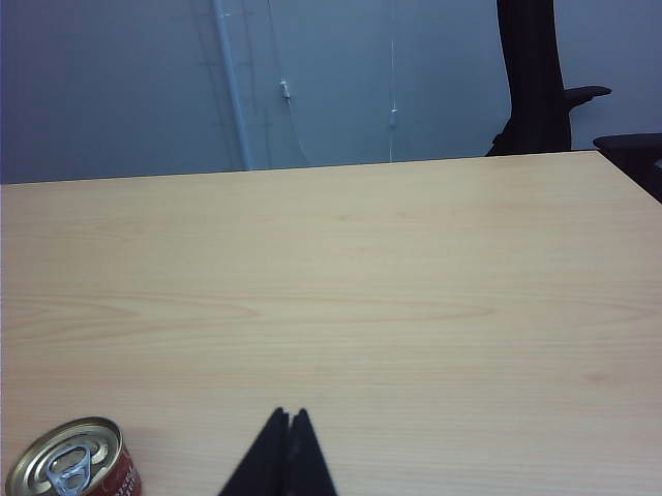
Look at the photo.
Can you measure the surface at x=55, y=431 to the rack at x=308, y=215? This image doesn't seem to have a rack in it.
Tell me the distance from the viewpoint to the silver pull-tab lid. about 23.7 cm
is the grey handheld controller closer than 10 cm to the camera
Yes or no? No grey handheld controller in view, so I can't say.
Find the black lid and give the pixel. I can't spot any black lid.
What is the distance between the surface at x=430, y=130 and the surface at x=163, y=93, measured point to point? about 108.4 cm
